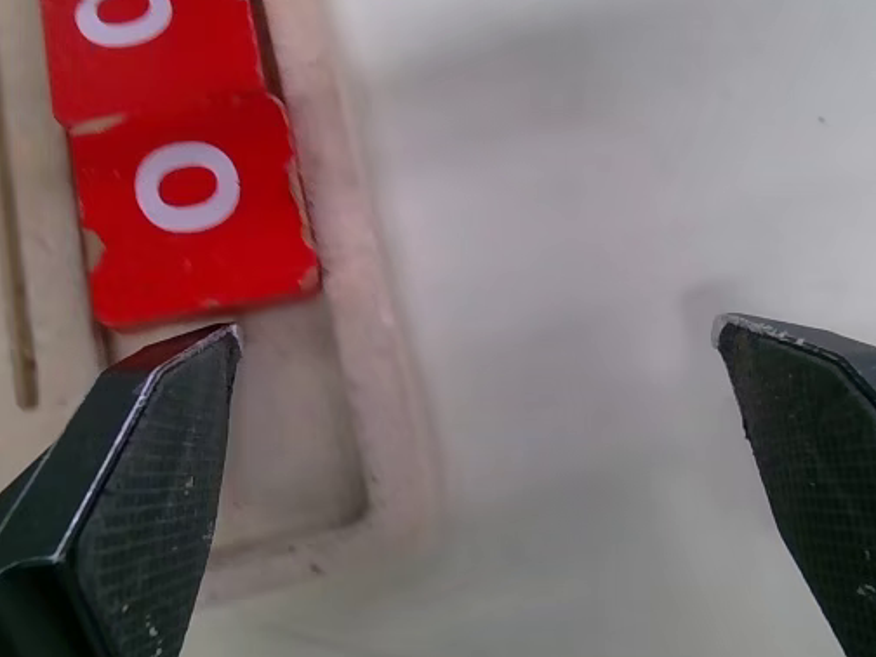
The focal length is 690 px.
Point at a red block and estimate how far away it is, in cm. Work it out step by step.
Pixel: (146, 16)
Edges: (45, 42), (251, 10)
Size in the image = sqrt((251 - 45)**2 + (42 - 10)**2) = 208 px
Real size ~ 3.1 cm
Depth = focal length * real size / size in the image = 690 * 3.1 / 208 = 10.3 cm
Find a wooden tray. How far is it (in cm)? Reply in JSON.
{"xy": [329, 485], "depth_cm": 9.5}
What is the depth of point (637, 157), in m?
0.112
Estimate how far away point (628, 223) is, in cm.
11.0
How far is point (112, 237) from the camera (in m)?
0.096
